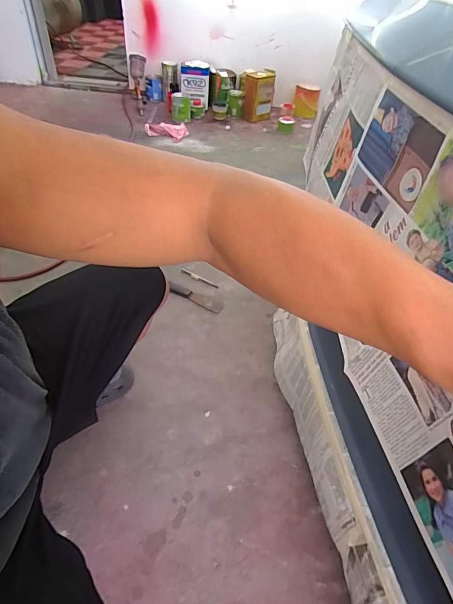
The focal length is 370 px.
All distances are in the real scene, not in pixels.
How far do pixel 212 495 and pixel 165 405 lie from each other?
0.221 meters

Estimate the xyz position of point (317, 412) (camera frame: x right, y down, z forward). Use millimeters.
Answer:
(166, 202, 683)

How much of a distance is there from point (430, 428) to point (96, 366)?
1.503 feet

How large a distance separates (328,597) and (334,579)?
2.9 centimetres

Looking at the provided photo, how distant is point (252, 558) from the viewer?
65.5 centimetres

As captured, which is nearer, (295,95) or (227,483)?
(227,483)

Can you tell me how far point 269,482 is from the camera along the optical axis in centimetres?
74.4

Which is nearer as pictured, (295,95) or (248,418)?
(248,418)

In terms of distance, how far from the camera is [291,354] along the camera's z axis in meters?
0.812

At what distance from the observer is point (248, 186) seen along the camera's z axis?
0.872 ft

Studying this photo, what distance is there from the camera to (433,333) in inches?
8.59

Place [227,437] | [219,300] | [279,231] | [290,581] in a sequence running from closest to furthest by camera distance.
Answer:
[279,231], [290,581], [227,437], [219,300]

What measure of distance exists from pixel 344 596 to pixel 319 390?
0.337 m

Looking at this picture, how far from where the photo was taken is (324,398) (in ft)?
2.191

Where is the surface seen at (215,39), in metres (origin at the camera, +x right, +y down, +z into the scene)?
(-0.067, -1.553, 2.214)

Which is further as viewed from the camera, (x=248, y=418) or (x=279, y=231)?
(x=248, y=418)

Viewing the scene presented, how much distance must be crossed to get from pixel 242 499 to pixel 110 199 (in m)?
0.665

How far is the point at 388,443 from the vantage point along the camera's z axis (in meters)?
0.415

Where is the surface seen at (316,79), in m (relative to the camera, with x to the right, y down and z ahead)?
(0.540, -1.339, 2.245)

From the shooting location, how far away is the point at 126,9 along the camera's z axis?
221.9cm

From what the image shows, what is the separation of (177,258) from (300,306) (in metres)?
0.096

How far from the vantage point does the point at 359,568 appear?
1.800 feet

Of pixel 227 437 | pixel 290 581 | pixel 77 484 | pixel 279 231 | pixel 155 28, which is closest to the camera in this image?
pixel 279 231
